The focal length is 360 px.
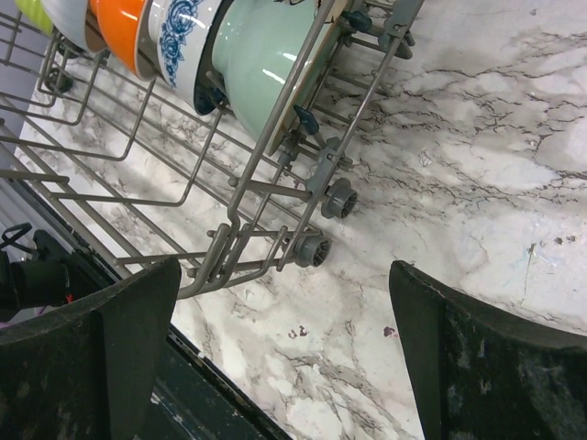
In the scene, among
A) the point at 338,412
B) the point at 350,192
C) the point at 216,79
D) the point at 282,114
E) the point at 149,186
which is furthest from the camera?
the point at 149,186

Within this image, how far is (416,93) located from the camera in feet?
0.952

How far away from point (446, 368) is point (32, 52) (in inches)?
28.54

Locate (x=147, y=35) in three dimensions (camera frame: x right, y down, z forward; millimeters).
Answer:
(-114, -143, 271)

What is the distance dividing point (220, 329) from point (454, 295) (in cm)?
31.4

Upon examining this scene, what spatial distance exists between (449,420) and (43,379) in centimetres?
9.4

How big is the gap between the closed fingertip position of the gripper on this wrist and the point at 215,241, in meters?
0.054

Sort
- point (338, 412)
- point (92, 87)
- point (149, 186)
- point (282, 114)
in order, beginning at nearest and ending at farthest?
point (282, 114)
point (338, 412)
point (149, 186)
point (92, 87)

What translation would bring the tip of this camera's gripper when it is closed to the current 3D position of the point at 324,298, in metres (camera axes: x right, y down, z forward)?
(0.031, 0.048, 0.173)

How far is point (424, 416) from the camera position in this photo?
109 millimetres

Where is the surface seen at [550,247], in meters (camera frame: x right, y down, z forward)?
(0.174, 0.017, 0.243)

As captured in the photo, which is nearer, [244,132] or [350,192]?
[350,192]

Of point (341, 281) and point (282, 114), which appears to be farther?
point (341, 281)

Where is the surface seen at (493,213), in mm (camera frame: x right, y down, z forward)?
(144, -7, 261)

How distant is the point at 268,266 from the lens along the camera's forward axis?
0.836 ft

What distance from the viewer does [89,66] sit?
0.504 meters

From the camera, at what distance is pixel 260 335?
352 millimetres

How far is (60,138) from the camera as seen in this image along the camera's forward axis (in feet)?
1.753

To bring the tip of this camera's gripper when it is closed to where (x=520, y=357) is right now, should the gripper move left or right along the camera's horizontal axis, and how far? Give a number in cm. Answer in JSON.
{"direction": "right", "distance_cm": 4.5}

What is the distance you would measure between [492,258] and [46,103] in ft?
2.137

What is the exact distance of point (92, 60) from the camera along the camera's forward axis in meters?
0.499

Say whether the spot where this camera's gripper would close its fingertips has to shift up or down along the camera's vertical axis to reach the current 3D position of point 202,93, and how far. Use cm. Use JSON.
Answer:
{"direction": "up", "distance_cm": 11.6}

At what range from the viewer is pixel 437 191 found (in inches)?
11.03

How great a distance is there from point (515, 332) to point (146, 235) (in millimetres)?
427

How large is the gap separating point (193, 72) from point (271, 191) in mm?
109

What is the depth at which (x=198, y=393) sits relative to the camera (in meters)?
0.385

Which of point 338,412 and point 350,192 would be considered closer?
point 350,192
